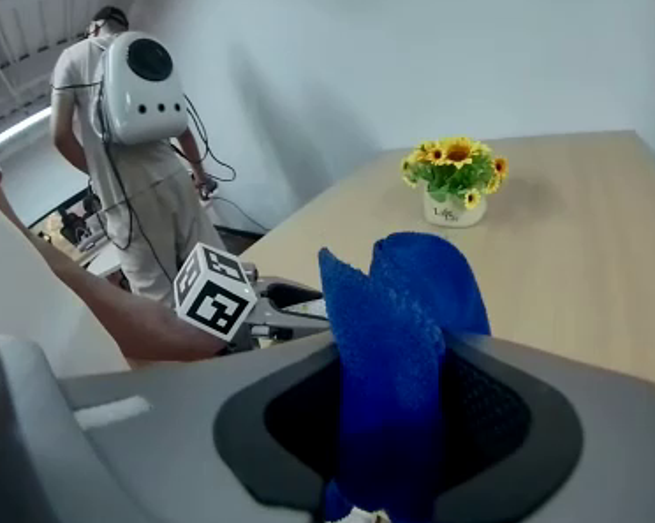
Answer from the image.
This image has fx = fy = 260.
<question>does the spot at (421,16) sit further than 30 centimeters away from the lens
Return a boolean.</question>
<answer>true</answer>
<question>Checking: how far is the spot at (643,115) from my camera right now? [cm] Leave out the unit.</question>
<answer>32.4</answer>
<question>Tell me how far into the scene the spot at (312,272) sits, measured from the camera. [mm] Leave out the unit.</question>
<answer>540</answer>
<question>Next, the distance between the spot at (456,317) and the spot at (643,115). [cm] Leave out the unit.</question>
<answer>92.5</answer>
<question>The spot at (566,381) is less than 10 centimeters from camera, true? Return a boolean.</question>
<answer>true</answer>
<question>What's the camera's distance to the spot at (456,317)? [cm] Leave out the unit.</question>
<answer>10.3</answer>
